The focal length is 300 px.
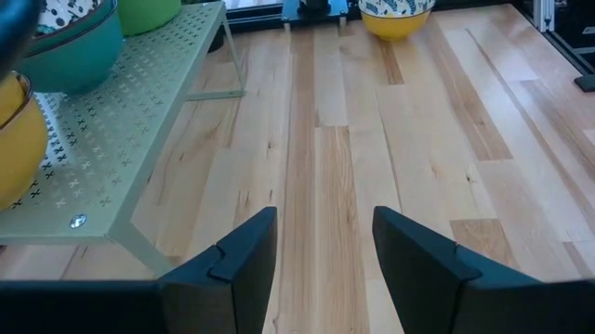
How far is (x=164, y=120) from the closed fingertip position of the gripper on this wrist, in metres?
0.177

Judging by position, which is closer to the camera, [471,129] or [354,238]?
[354,238]

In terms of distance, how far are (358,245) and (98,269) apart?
10.44 inches

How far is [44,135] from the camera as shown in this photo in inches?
7.30

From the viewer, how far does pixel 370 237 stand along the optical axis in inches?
11.51

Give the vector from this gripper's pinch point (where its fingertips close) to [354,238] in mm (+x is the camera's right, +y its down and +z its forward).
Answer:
(43, 48, 183)

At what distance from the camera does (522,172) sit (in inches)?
12.48

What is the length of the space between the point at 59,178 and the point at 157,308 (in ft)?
0.727

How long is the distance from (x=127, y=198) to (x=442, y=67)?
45.0 cm

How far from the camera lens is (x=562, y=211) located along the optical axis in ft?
0.929

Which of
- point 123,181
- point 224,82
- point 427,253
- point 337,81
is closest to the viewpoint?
point 427,253

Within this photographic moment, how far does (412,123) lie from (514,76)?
0.575 feet

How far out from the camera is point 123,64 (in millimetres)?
295

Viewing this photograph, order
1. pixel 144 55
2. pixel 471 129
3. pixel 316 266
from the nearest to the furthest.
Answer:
pixel 316 266 < pixel 144 55 < pixel 471 129

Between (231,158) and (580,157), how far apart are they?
39.4 cm

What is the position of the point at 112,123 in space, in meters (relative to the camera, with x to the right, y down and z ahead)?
(-0.147, -0.037, 0.235)

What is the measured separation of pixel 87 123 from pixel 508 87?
486 mm

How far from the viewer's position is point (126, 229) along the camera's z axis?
0.186m

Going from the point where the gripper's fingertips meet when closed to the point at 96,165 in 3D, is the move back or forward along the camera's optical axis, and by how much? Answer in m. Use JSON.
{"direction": "forward", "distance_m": 0.097}

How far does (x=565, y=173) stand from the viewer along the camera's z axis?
0.310m

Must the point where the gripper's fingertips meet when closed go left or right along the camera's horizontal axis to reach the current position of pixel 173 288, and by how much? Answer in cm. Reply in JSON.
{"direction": "left", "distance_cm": 2.6}

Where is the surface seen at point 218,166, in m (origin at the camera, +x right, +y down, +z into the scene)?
(-0.102, -0.005, 0.376)

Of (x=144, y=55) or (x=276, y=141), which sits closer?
(x=144, y=55)

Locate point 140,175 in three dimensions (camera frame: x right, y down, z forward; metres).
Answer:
(-0.106, 0.004, 0.201)

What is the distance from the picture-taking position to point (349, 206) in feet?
1.039

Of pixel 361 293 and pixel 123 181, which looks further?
pixel 361 293

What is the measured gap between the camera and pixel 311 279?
0.273m
